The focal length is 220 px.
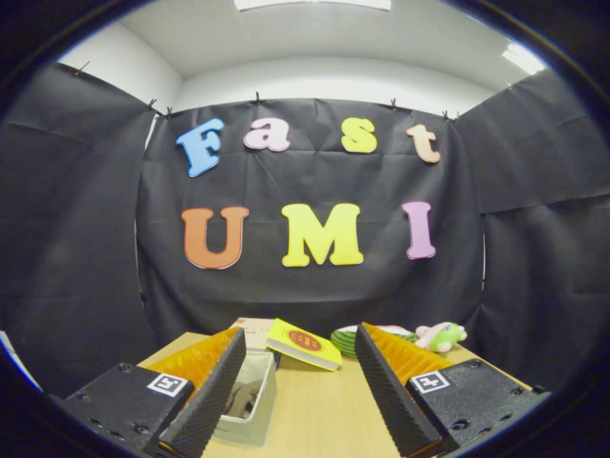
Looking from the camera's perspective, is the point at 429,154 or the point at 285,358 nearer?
the point at 285,358

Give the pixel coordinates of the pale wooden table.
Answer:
(318, 421)

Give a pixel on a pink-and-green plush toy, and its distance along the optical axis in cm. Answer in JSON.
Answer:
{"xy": [440, 336], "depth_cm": 57.4}

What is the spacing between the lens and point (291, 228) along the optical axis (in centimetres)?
101.2

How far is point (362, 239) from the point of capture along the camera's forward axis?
1019mm

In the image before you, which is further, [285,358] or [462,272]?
[462,272]

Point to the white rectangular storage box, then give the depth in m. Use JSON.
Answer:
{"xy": [261, 403], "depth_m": 0.287}

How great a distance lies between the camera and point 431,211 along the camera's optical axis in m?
1.029

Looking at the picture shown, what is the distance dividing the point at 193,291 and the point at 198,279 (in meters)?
0.068

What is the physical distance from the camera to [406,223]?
1020 millimetres

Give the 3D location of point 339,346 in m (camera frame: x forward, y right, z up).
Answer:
(0.690, 0.125, -0.474)

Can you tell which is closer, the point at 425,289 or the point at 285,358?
the point at 285,358

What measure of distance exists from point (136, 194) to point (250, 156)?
2.175 ft

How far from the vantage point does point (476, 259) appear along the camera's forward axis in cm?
96.0

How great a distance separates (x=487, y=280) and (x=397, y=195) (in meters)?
0.756

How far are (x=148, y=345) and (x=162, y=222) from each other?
0.724 m

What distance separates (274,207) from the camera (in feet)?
3.405

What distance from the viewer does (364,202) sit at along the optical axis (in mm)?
1060

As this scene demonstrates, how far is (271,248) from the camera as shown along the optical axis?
3.222 feet

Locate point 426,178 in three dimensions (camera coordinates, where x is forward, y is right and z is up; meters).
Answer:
(1.069, 0.655, 0.326)
